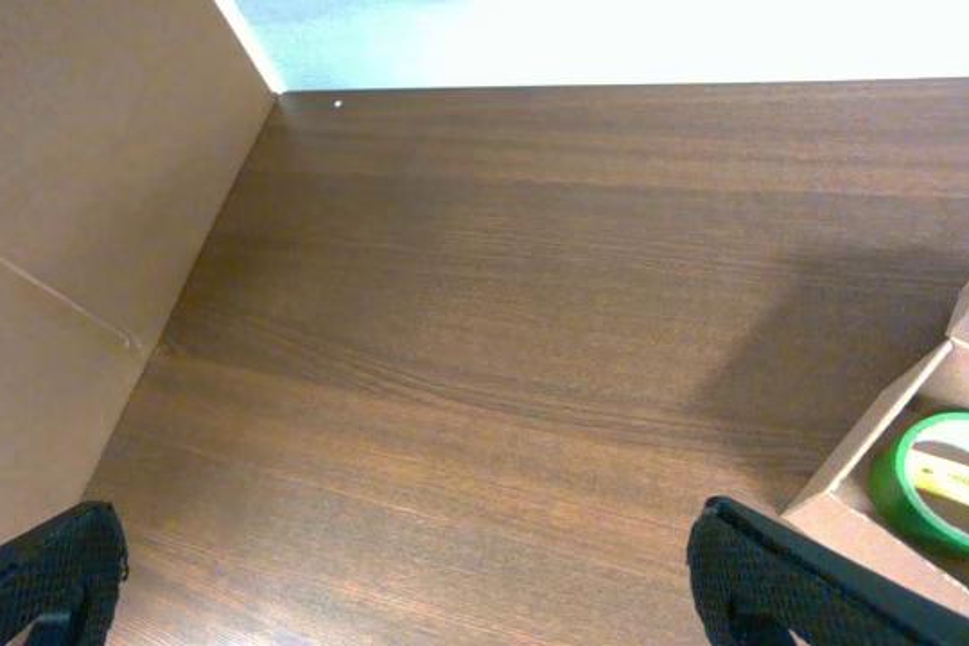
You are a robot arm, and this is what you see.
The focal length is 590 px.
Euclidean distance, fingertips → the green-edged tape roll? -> 0.450 metres
